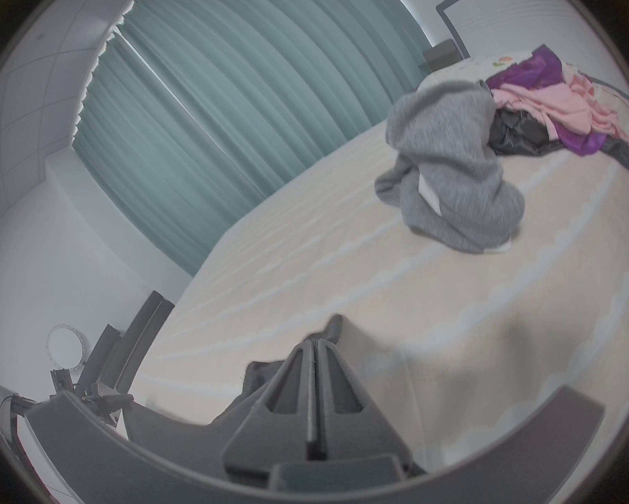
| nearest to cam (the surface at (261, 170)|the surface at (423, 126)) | surface at (423, 126) |
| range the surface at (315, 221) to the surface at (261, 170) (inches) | 45.3 |
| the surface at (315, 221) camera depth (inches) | 15.0 |
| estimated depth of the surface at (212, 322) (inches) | 13.8 |
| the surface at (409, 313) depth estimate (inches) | 5.4 |
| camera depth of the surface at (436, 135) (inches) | 5.2 |
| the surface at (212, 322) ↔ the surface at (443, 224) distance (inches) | 17.3 |
